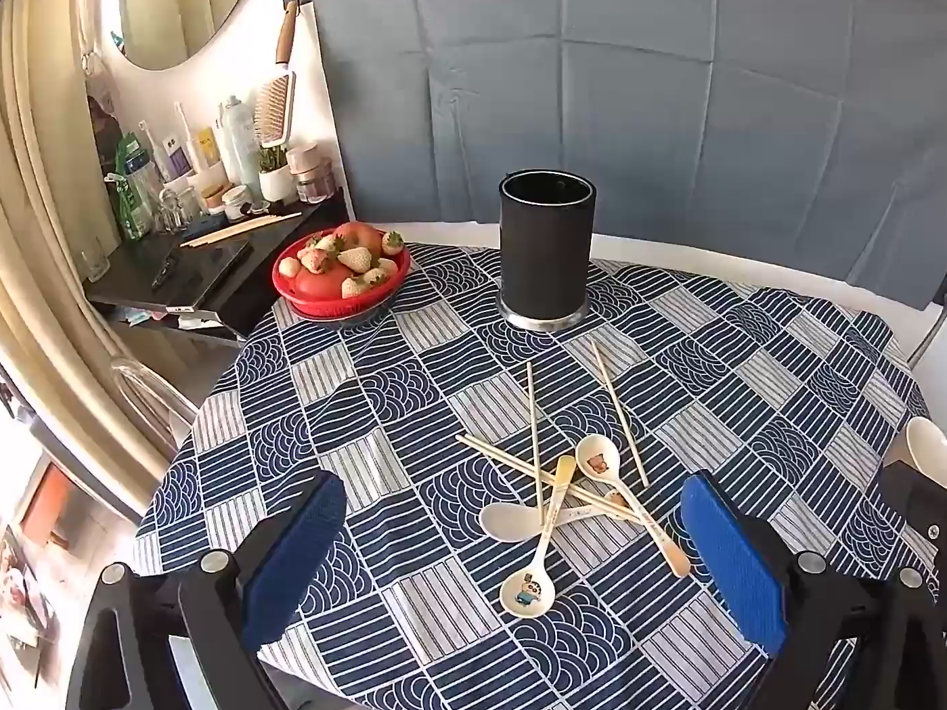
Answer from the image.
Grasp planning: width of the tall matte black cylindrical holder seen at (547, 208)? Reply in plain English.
The physical width of the tall matte black cylindrical holder seen at (547, 208) comes out to 3.9 in.
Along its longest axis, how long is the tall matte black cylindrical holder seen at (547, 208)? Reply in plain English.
The longest measurement of the tall matte black cylindrical holder seen at (547, 208) is around 7.6 in.
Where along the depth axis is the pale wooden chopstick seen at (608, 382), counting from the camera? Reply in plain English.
The camera depth at the pale wooden chopstick seen at (608, 382) is 17.1 in.
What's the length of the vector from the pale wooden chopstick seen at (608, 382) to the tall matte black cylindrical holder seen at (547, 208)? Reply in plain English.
The distance of the pale wooden chopstick seen at (608, 382) from the tall matte black cylindrical holder seen at (547, 208) is about 7.5 in.
